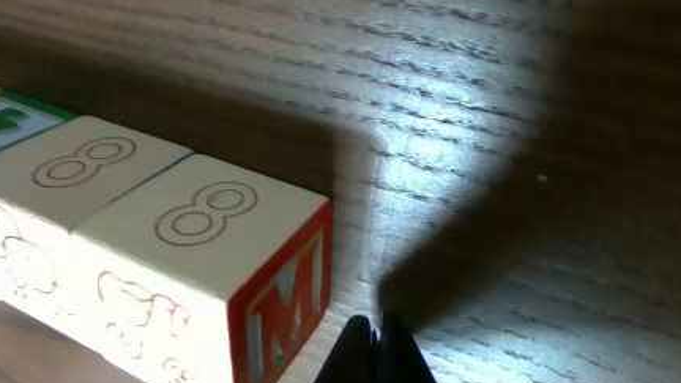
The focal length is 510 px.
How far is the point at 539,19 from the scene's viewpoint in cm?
6.0

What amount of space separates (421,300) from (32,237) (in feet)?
0.22

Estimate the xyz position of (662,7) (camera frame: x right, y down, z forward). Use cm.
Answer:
(3.6, -2.0, 5.4)

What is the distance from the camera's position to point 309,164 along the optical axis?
0.09 m

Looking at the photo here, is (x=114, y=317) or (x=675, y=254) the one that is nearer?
(x=675, y=254)

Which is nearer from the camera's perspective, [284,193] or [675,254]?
[675,254]

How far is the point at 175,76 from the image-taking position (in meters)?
0.09

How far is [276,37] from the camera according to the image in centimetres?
8.0

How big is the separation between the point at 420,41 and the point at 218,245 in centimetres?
4.4

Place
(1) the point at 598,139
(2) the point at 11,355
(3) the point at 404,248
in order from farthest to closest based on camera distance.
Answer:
(2) the point at 11,355
(3) the point at 404,248
(1) the point at 598,139

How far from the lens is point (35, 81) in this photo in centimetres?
11.5

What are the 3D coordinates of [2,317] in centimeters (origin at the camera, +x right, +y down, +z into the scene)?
(-12.3, 4.6, 19.4)

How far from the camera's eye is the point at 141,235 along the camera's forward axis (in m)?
0.08

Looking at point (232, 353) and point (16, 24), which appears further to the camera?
point (16, 24)

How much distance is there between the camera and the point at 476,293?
8.5 cm

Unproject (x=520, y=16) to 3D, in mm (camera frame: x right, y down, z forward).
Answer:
(22, -22, 61)

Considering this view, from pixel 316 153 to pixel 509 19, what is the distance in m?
0.04

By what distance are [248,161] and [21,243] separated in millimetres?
41

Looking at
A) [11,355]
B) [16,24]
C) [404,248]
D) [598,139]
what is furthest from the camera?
[11,355]

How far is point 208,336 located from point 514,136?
0.174 ft

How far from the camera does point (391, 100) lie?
0.07 m

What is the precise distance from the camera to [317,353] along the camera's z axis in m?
0.11
